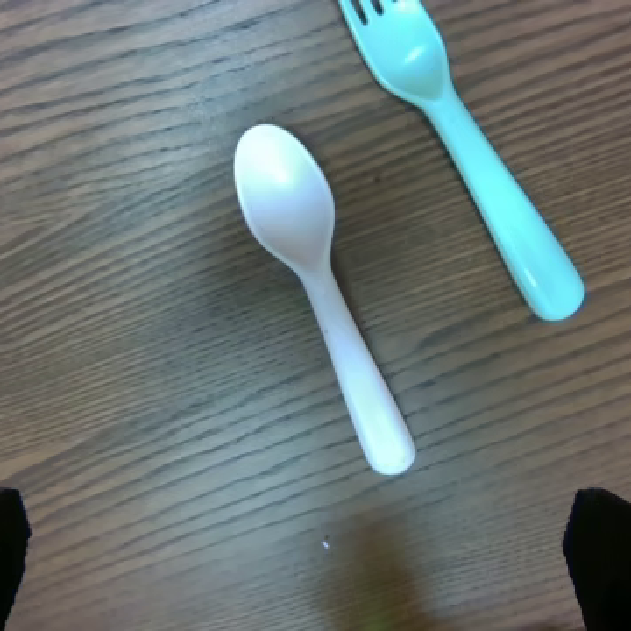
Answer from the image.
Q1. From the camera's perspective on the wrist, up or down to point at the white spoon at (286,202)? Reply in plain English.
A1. Camera frame says up.

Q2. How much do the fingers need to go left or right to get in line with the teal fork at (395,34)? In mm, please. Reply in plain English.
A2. About 35 millimeters right.

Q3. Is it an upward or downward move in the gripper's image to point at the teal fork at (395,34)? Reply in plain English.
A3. Camera frame says up.

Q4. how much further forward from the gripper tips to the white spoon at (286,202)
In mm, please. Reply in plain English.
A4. Something like 129 millimeters.

